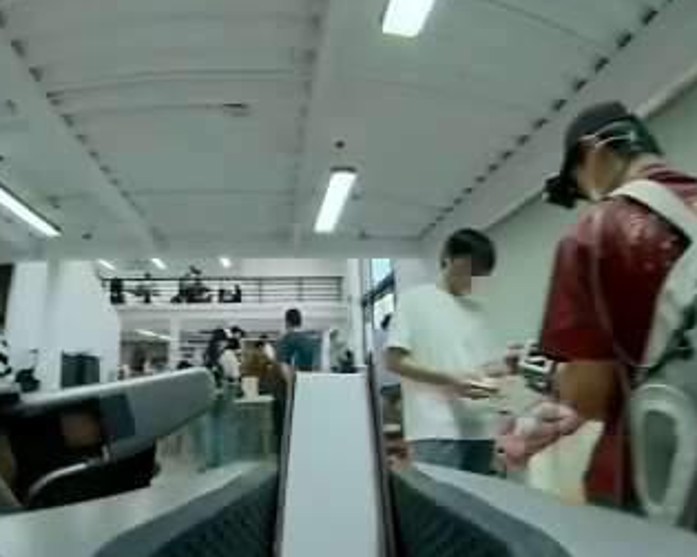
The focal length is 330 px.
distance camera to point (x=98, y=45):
1.41 m.
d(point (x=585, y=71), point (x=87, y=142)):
3.80 m.
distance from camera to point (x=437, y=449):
1.08 m.
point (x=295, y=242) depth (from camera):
4.26 m.
